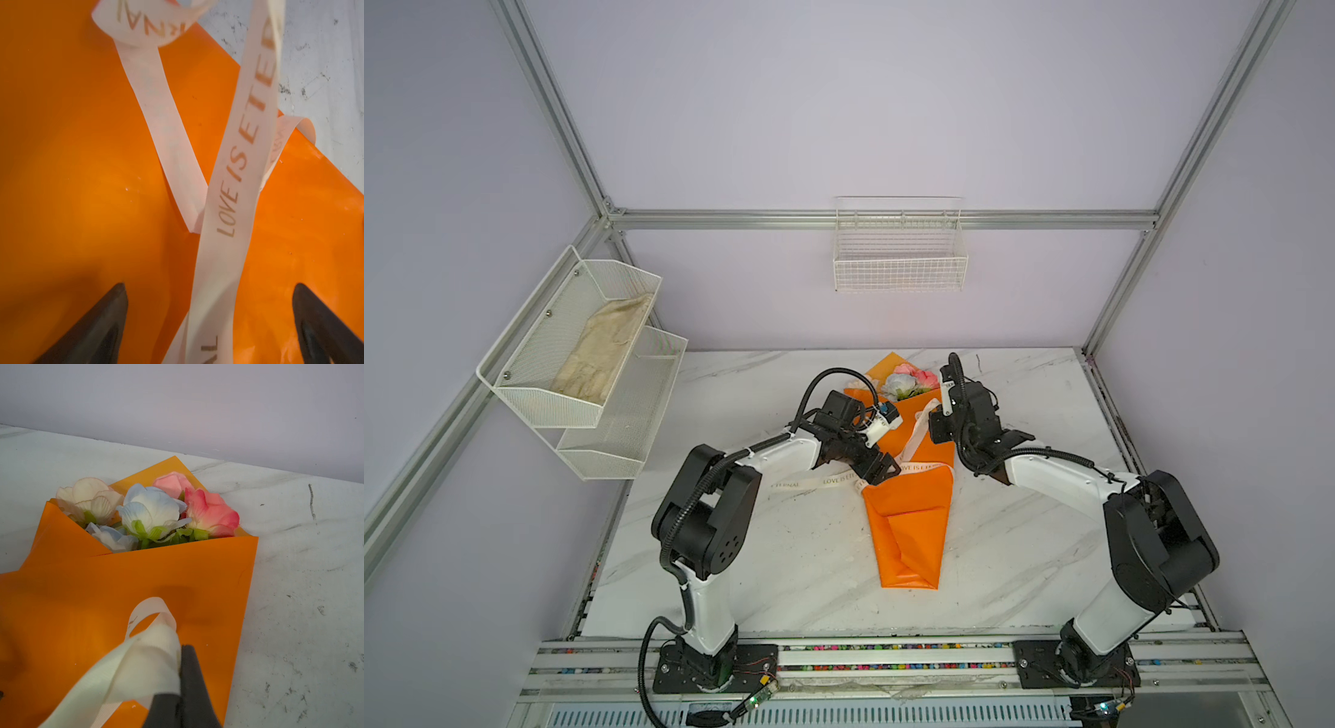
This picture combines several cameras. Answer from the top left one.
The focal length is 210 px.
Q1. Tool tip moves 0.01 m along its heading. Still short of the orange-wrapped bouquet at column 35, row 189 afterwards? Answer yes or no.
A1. Yes.

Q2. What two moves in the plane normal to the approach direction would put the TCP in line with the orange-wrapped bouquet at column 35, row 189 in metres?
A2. left by 0.085, up by 0.039

